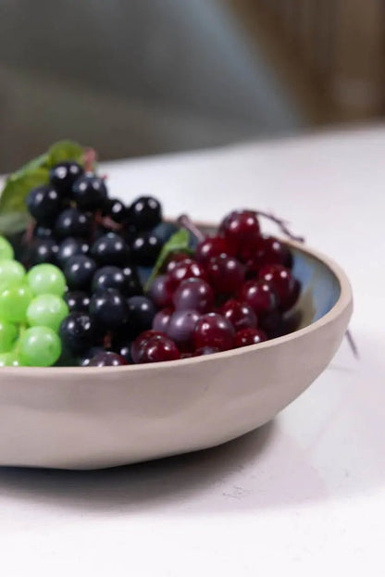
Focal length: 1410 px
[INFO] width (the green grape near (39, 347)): 1.7 cm.
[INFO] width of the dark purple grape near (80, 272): 1.6 cm.
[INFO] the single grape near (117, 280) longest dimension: 2.1 cm.
